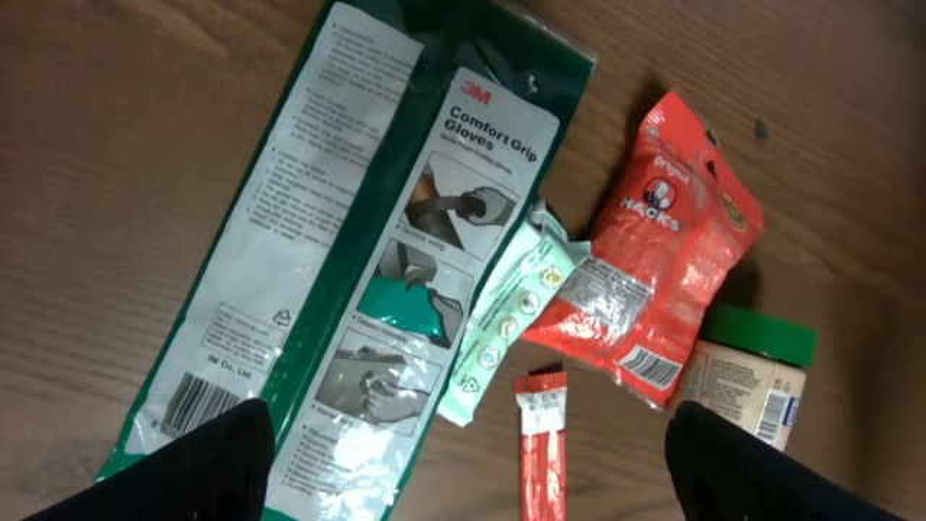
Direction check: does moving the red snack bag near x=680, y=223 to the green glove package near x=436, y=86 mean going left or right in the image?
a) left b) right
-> a
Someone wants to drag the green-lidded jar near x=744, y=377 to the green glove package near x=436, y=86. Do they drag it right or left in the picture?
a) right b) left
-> b
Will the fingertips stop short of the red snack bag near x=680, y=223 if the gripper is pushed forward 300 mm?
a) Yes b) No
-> b
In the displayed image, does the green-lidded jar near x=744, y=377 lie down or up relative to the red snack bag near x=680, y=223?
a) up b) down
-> b
